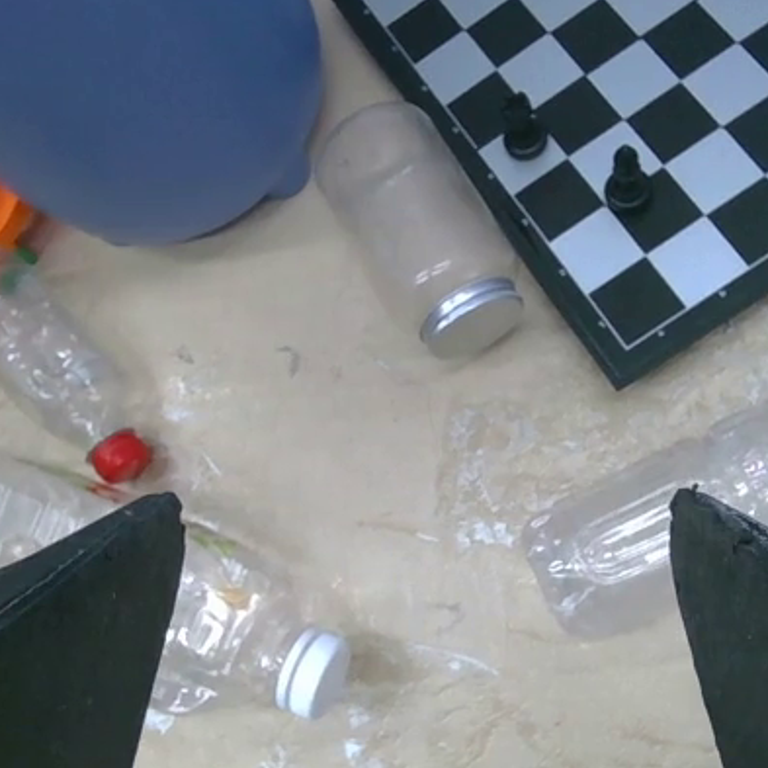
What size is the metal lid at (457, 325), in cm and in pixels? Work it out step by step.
Physical size ~ 5.1 cm
Edge pixels: (424, 342), (518, 295)
Apparent size = sqrt((518 - 424)**2 + (342 - 295)**2) = 105 px
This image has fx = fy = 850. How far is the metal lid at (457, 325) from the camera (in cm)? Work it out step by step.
Distance from the camera = focal length * physical size / apparent size = 850 * 5.1 / 105 = 41.3 cm
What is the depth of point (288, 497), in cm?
46.8
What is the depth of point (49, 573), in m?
0.100
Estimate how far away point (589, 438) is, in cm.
43.4
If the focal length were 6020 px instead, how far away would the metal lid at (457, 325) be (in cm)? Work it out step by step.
Distance from the camera = focal length * physical size / apparent size = 6020 * 5.1 / 105 = 292.4 cm
